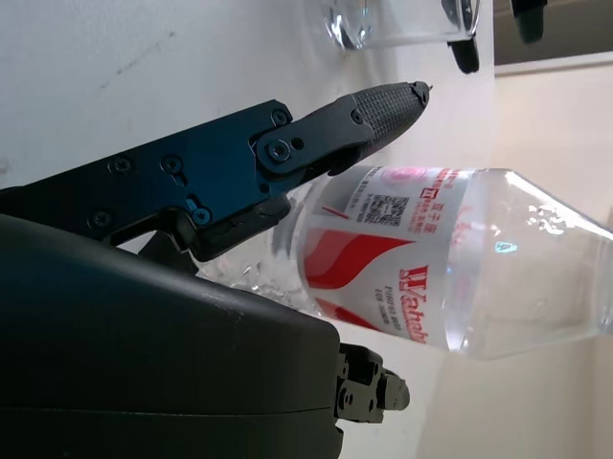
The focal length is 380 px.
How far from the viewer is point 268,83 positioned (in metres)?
0.203

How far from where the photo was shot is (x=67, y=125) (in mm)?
123

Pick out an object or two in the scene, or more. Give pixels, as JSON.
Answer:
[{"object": "label", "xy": [383, 287]}]

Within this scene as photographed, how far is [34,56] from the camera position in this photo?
0.114 metres

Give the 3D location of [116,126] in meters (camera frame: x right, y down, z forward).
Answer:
(-0.072, -0.038, 0.136)

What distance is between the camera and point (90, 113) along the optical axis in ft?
0.422

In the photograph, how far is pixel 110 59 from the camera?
0.435ft

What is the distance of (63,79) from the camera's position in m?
0.121

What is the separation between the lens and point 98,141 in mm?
131

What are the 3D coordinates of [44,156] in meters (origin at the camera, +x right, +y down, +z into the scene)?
(-0.086, -0.024, 0.118)

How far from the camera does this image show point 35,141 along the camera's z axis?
11.6 cm

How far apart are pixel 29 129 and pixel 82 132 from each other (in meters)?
0.016
